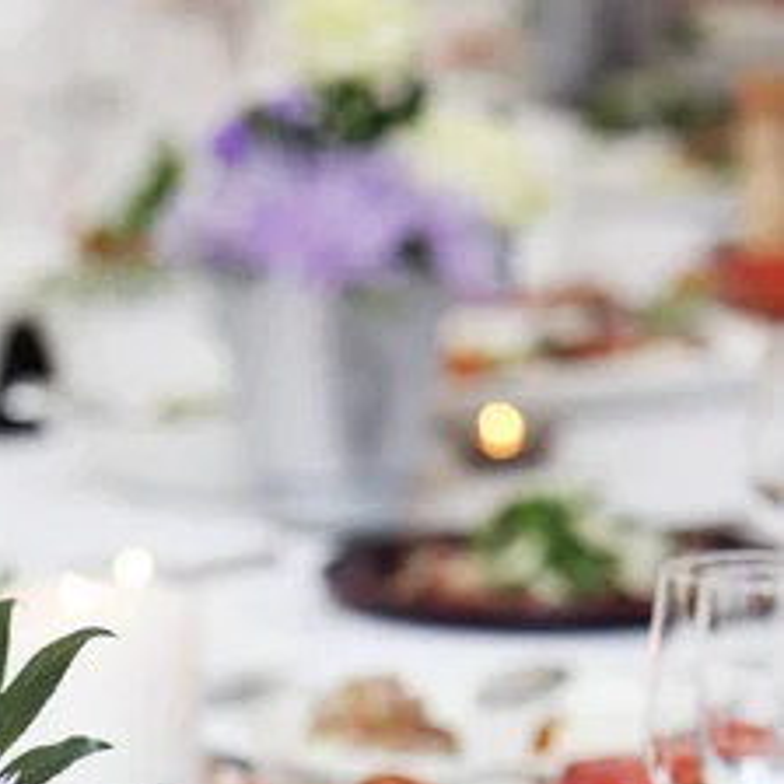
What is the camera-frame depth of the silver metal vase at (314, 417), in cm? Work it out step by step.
Edges: (330, 285), (332, 528)
Actual size across the view ≈ 14.7 cm
Size in the image = √((332 − 330)² + (528 − 285)²) = 243 px
Focal length ≈ 5870 px
Distance from the camera = focal length × actual size ÷ size in the image = 5870 × 14.7 ÷ 243 = 355.1 cm
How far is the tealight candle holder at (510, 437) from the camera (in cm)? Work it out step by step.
Edges: (459, 433), (550, 433)
Actual size across the view ≈ 6.0 cm
Size in the image = 550 − 459 = 91 px
Distance from the camera = focal length × actual size ÷ size in the image = 5870 × 6.0 ÷ 91 = 387.0 cm
